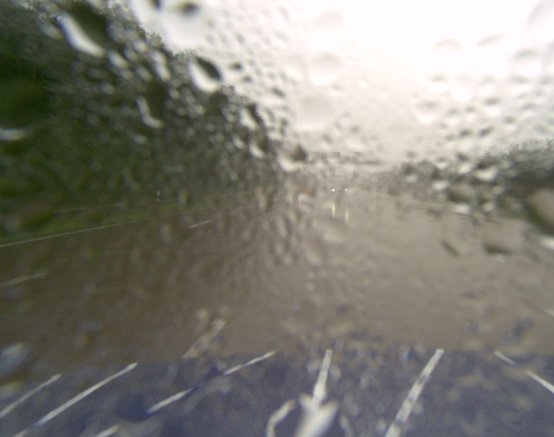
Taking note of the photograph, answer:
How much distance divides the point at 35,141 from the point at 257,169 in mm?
50177

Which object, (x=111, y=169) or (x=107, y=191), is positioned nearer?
(x=107, y=191)

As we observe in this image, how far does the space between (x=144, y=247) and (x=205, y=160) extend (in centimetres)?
2922

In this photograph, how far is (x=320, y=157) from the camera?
65.4 m

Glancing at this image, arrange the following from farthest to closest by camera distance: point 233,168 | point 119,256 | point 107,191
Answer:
point 233,168 → point 107,191 → point 119,256

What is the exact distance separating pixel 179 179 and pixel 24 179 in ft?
51.0

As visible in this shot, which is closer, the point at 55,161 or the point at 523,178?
the point at 55,161

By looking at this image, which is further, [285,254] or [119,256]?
[119,256]

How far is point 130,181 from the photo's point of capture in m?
26.1

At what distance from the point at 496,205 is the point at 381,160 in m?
51.1

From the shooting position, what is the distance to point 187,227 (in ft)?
45.3

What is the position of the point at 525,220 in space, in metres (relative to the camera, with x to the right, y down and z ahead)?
(9.46, 0.13, 11.10)

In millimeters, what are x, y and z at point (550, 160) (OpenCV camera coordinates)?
(39991, -8243, 41218)

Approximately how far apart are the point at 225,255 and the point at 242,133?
61.8 m

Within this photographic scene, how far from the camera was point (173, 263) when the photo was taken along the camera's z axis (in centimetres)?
790

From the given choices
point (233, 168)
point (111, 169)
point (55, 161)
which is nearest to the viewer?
point (55, 161)

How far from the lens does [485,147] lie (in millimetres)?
57991

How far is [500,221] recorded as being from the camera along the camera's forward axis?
12.5m

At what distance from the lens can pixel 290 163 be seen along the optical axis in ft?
217

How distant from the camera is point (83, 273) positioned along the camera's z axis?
7438 mm

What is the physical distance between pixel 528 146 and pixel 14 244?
61.9m

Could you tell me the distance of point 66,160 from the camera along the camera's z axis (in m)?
23.1

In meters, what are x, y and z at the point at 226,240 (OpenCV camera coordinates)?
(-1.42, 0.63, 10.50)
